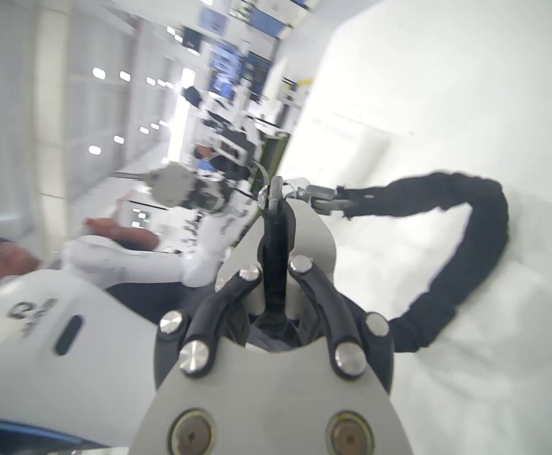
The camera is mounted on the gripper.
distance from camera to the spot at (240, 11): 15 ft.
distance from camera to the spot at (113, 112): 15 ft.
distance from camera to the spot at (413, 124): 1 ft.
